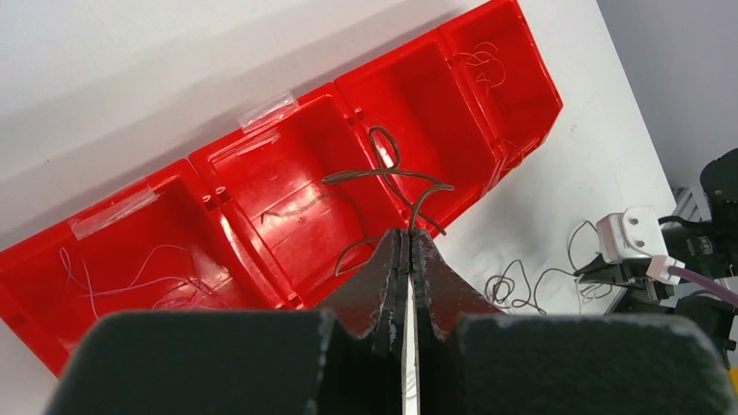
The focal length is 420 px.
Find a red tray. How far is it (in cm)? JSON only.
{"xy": [240, 228], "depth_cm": 28.4}
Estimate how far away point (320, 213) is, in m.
0.394
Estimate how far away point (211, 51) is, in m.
0.355
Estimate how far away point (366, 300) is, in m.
0.083
